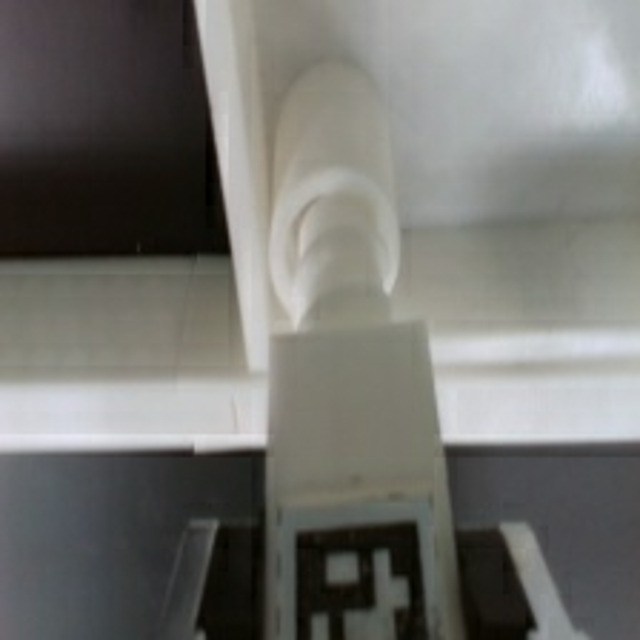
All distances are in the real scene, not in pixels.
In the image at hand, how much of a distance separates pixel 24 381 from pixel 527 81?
15.4 centimetres

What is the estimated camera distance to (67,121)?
0.13 metres

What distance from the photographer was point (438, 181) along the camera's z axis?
139mm

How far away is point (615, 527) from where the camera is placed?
243 millimetres

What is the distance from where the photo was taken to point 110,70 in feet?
0.41

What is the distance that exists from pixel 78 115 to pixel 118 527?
152mm

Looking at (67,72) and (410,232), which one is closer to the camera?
(67,72)

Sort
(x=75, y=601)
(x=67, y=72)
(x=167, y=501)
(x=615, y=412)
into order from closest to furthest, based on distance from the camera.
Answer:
(x=67, y=72)
(x=615, y=412)
(x=167, y=501)
(x=75, y=601)

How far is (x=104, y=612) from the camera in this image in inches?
11.43

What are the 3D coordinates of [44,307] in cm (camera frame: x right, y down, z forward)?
(-9.0, -0.1, 14.5)

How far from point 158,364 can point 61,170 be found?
4.5cm

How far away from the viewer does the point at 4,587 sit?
275 millimetres

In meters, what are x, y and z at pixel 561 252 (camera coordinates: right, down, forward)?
(0.076, -0.011, 0.146)

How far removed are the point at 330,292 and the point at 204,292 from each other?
73 mm

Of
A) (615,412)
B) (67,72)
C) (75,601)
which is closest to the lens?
(67,72)

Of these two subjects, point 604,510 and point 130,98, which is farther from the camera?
point 604,510

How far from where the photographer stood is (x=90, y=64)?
0.12m

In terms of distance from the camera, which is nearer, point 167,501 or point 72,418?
point 72,418

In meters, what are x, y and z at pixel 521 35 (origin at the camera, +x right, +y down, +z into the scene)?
(0.051, -0.041, 0.119)

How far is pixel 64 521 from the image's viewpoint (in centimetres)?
23.8

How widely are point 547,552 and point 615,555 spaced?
41 mm

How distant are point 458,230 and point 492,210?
0.036 feet

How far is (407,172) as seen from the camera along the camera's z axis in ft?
0.45
